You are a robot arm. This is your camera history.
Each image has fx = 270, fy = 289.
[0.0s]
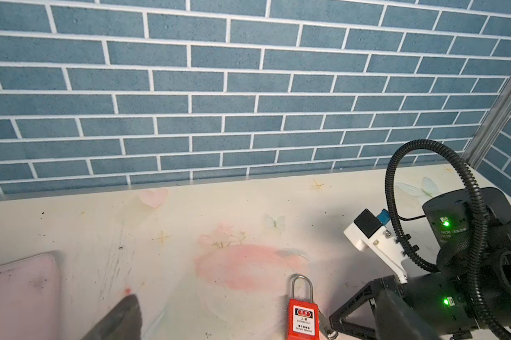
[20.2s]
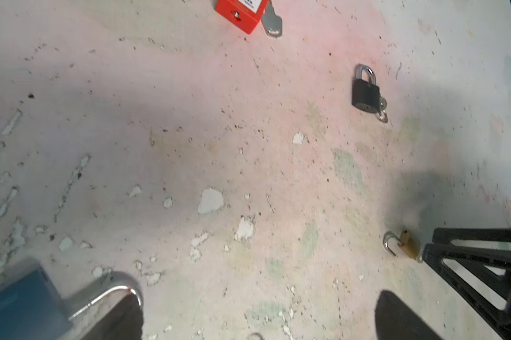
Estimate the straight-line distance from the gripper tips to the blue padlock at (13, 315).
Approximately 14 cm

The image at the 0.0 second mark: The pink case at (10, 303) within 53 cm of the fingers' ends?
Yep

